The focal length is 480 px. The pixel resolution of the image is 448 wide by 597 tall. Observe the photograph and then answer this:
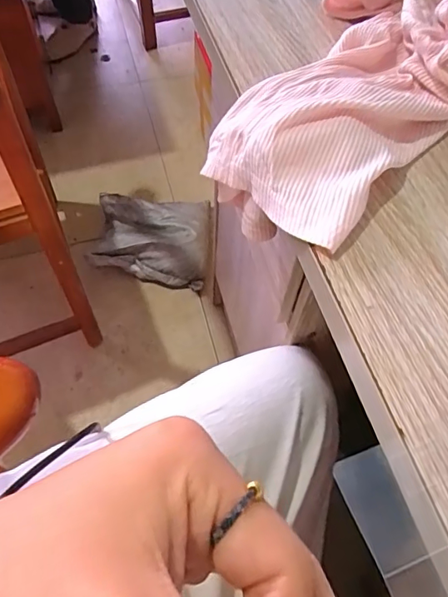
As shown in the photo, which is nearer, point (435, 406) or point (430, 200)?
point (435, 406)

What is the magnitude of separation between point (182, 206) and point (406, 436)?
3.261 feet

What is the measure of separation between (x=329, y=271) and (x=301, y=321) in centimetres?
22.1

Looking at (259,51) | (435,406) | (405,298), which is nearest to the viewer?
(435,406)

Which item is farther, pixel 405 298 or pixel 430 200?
pixel 430 200

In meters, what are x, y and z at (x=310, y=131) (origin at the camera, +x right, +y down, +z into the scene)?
(0.055, -0.107, 0.291)

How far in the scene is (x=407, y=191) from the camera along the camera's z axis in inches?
11.79

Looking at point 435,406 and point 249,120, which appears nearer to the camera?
point 435,406

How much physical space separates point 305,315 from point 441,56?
0.839ft

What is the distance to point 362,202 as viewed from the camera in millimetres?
277

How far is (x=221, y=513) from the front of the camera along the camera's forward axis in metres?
0.126

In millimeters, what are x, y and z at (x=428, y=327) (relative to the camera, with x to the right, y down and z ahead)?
(108, 13, 257)

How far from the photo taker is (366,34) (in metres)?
0.338

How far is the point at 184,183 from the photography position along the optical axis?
4.441 ft

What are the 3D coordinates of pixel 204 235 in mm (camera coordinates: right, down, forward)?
(-44, -153, 1093)

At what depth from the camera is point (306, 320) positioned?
1.580 ft

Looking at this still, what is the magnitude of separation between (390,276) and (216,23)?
268mm

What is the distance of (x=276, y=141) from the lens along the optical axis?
0.290m

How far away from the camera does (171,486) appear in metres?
0.126

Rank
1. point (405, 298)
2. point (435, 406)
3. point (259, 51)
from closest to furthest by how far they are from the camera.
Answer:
point (435, 406) < point (405, 298) < point (259, 51)

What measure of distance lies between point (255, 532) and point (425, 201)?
0.786ft

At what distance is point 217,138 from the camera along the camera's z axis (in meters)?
0.326

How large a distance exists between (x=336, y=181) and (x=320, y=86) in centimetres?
7.9
